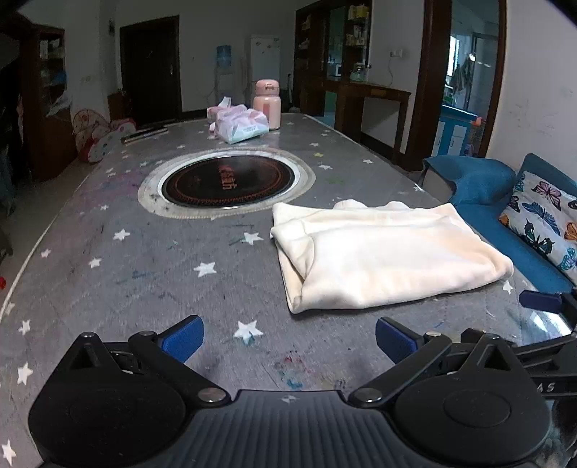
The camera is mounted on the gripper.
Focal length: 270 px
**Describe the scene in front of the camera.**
A table with a grey, star-patterned cover fills most of the view, with a folded white cloth, a dark round mat with a pale rim and a few items at the far end on it. Black gripper fingers with blue tips reach in from the bottom of the picture. Behind the table is a room with a dark doorway, wooden furniture and blue seating on the right.

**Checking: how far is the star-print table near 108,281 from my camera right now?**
The star-print table near 108,281 sits about 24 cm away.

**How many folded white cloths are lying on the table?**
There is one folded white cloth on the table.

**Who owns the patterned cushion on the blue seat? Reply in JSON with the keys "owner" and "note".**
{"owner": null, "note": "The photo can't show who owns the cushion."}

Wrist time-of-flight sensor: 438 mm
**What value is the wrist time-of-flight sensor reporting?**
The wrist time-of-flight sensor is reporting 438 mm.

